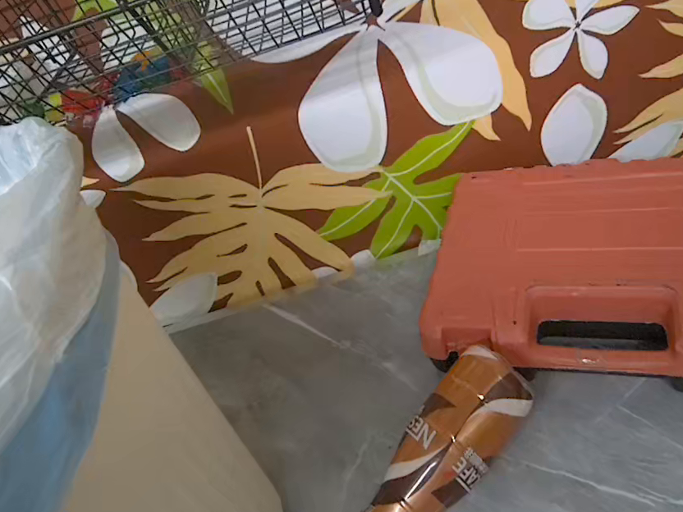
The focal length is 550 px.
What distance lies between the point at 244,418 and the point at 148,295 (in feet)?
0.65

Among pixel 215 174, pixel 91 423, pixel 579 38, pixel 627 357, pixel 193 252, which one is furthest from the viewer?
pixel 193 252

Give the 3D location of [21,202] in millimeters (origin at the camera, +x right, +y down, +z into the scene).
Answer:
(-112, -18, 206)

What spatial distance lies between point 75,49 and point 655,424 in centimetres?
50.4

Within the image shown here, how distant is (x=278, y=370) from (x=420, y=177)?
22.0 centimetres

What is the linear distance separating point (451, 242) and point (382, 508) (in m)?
0.21

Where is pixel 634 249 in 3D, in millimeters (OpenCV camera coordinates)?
(221, -4, 396)

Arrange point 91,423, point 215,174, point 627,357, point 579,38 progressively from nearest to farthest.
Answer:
point 91,423, point 627,357, point 579,38, point 215,174

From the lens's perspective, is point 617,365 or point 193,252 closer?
point 617,365

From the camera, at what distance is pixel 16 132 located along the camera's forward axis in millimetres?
264

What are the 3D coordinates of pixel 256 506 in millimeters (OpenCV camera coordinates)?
(-51, 147, 359)

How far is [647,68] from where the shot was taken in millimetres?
476

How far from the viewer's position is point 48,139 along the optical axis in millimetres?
249

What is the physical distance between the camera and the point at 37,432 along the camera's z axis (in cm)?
16.4

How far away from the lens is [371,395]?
466 millimetres

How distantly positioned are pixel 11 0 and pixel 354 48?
25.7 cm

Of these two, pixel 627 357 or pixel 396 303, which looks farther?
pixel 396 303

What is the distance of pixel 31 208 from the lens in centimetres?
20.4

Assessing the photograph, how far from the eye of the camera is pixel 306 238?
1.920 feet

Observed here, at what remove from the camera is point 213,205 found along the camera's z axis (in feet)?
1.82

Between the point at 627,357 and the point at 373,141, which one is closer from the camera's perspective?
the point at 627,357

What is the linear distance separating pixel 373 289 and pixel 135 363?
0.31 metres

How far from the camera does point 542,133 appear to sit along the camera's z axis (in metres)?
0.51
